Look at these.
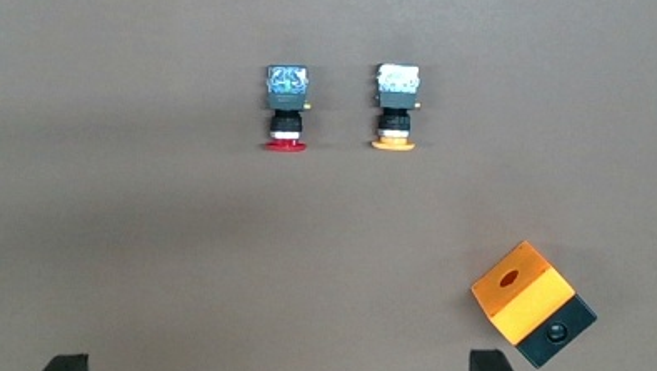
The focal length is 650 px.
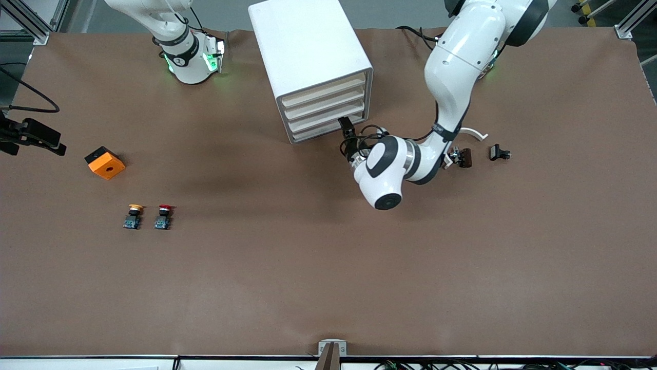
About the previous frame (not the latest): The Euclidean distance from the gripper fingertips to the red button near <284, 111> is 43.0cm.
